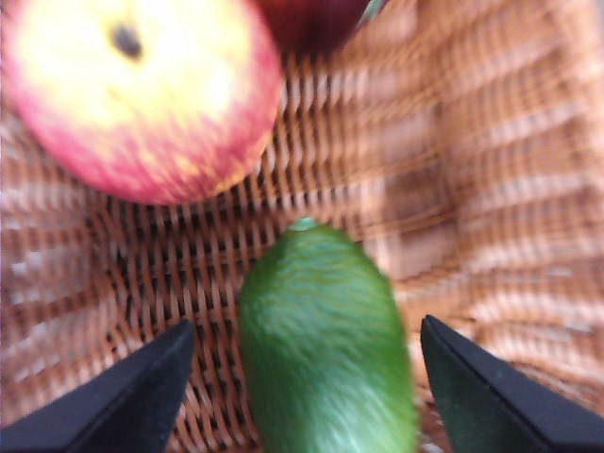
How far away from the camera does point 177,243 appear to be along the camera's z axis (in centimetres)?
16.9

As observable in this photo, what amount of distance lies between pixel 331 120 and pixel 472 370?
4.50 inches

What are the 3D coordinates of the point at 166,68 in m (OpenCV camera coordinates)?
(-0.034, -0.038, 0.103)

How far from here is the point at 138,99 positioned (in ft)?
0.336

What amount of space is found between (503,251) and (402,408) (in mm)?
69

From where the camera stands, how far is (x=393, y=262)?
0.175 m

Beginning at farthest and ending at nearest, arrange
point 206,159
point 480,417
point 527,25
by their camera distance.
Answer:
point 527,25, point 206,159, point 480,417

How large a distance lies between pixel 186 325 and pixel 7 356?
0.051 metres

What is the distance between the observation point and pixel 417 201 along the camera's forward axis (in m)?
0.176

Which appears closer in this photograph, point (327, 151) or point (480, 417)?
point (480, 417)

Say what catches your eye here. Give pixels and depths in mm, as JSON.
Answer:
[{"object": "avocado", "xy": [326, 344], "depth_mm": 118}, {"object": "red-and-yellow apple", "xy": [133, 94], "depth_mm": 102}]

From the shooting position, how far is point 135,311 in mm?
167

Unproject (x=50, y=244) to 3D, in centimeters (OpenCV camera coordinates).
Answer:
(-8.3, 0.6, 13.9)

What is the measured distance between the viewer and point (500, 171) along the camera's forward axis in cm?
15.0

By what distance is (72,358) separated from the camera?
14.0 cm

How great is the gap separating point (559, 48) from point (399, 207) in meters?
0.075

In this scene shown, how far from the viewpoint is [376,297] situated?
124 millimetres

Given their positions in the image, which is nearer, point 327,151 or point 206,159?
point 206,159
